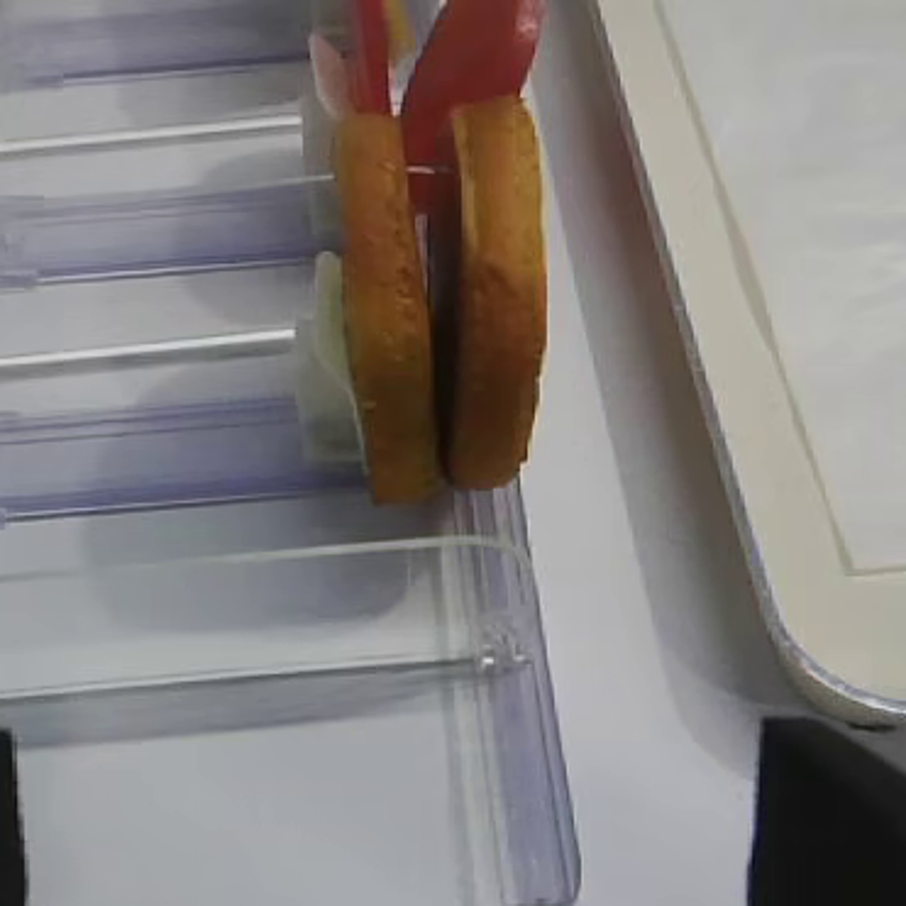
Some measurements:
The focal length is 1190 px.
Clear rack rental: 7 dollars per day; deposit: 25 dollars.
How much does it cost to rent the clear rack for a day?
Renting the clear rack costs 7 dollars per day.
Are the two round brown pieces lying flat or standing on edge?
Standing on edge
How far does the TCP still need to travel forward to reach the level of the cream tray seen at <741, 467>?
21.2 centimetres
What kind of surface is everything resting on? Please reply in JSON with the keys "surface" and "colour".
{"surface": "smooth flat tabletop", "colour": "white"}
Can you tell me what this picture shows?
Two brown, bun-like pieces stand on edge in a clear plastic rack alongside red and pale green pieces, with a cream tray to the right.
